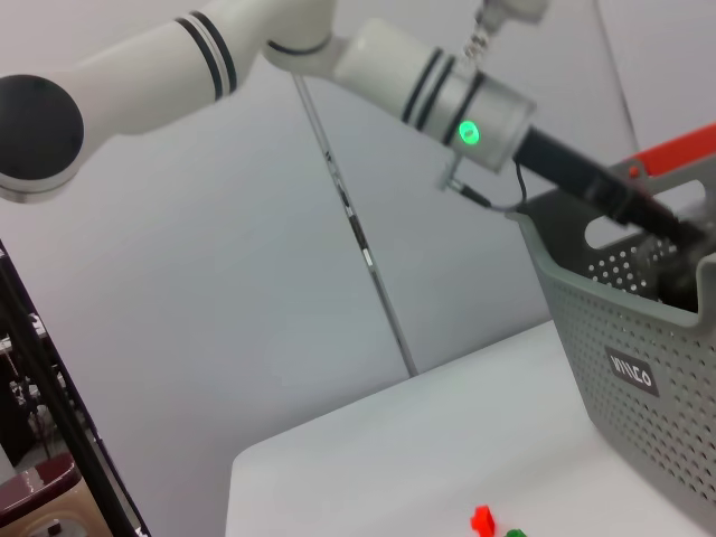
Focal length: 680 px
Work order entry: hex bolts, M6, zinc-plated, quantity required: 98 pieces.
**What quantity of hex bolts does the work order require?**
98 pieces

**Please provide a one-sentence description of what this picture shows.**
A white robotic arm with dark stripes and a glowing green light reaches into a grey perforated basket beside a white surface, with small red and green objects visible at the bottom of the picture.

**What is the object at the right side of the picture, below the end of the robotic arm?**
It is a grey plastic basket with perforated sides.

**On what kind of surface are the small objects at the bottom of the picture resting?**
They are resting on a plain white surface.

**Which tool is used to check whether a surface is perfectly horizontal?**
A spirit level

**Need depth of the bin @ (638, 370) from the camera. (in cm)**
about 40.6 cm

